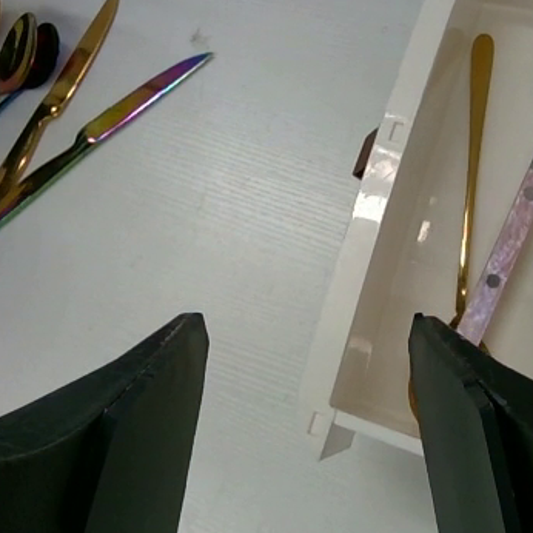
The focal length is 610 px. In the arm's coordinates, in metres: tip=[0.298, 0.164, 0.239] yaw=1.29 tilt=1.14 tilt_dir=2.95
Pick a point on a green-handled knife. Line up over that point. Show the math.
Green-handled knife: at (153, 90)
Where the gripper would land: (356, 362)
Offset right in the image ~ -0.164 m
Offset up in the image ~ 0.214 m
Image right, in the arm's axes = (cos(yaw), sin(yaw)) = (cos(1.29), sin(1.29)) = (0.277, 0.961)
Image up, in the arm's axes = (-sin(yaw), cos(yaw)) = (-0.961, 0.277)
Move = offset right * image right + offset up * image up = -0.164 * (0.277, 0.961) + 0.214 * (-0.961, 0.277) = (-0.251, -0.098) m
Target = tip + move = (0.298, 0.164) + (-0.251, -0.098) = (0.047, 0.066) m
Length of the move = sqrt((-0.251)**2 + (-0.098)**2) = 0.269 m
Already lined up (within 0.02 m)? 0.269 >= 0.02, so no
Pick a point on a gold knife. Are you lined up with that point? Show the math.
Gold knife: at (13, 167)
Where the gripper would land: (356, 362)
Offset right in the image ~ -0.276 m
Offset up in the image ~ 0.161 m
Image right, in the arm's axes = (cos(yaw), sin(yaw)) = (cos(1.29), sin(1.29)) = (0.277, 0.961)
Image up, in the arm's axes = (-sin(yaw), cos(yaw)) = (-0.961, 0.277)
Move = offset right * image right + offset up * image up = -0.276 * (0.277, 0.961) + 0.161 * (-0.961, 0.277) = (-0.231, -0.221) m
Target = tip + move = (0.298, 0.164) + (-0.231, -0.221) = (0.067, -0.057) m
Length of the move = sqrt((-0.231)**2 + (-0.221)**2) = 0.320 m
Lined up (within 0.02 m)? 0.320 >= 0.02, so no
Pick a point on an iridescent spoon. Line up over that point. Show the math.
Iridescent spoon: at (17, 53)
Where the gripper would land: (356, 362)
Offset right in the image ~ -0.271 m
Offset up in the image ~ 0.248 m
Image right, in the arm's axes = (cos(yaw), sin(yaw)) = (cos(1.29), sin(1.29)) = (0.277, 0.961)
Image up, in the arm's axes = (-sin(yaw), cos(yaw)) = (-0.961, 0.277)
Move = offset right * image right + offset up * image up = -0.271 * (0.277, 0.961) + 0.248 * (-0.961, 0.277) = (-0.313, -0.192) m
Target = tip + move = (0.298, 0.164) + (-0.313, -0.192) = (-0.015, -0.028) m
Length of the move = sqrt((-0.313)**2 + (-0.192)**2) = 0.367 m
Already lined up (within 0.02 m)? 0.367 >= 0.02, so no
